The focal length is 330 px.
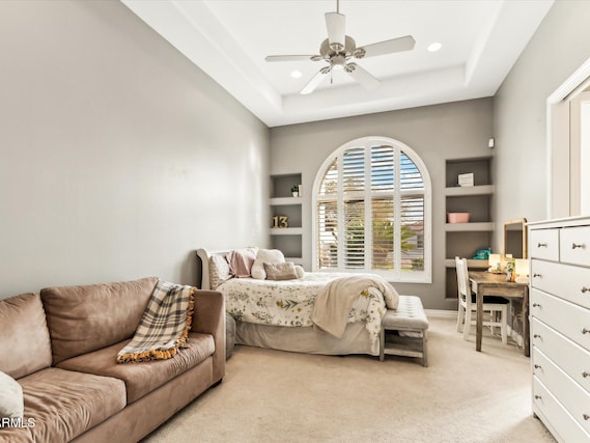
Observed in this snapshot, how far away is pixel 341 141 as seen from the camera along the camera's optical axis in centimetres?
549

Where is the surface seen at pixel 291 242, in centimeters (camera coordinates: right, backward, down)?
(-6, -594, 37)

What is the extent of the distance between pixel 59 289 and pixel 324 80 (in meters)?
4.10

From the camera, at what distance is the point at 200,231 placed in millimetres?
3852

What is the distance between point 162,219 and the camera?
3239 mm

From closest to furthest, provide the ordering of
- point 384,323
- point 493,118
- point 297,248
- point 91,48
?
point 91,48 < point 384,323 < point 493,118 < point 297,248

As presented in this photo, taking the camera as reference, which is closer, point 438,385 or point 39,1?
point 39,1

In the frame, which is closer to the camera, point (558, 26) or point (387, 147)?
point (558, 26)

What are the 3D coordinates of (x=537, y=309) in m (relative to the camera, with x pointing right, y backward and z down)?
(1.52, -2.08, 0.55)

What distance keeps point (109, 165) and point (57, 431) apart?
1943mm

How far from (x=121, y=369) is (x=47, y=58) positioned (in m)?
2.08

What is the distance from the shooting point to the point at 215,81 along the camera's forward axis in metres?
4.12

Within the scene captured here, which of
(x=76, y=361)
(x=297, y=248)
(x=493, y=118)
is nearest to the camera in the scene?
(x=76, y=361)

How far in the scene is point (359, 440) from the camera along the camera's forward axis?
190 centimetres

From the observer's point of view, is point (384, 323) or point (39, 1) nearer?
point (39, 1)

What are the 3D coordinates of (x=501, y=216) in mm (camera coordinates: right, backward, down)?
(2711, -4360, -69)

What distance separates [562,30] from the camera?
2701mm

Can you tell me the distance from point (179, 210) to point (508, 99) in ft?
13.6

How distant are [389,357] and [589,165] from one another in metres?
2.50

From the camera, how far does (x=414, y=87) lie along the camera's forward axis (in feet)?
15.1

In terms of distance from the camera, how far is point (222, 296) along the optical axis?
8.63ft

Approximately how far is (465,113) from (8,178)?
529 cm

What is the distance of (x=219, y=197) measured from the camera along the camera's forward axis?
14.0 ft
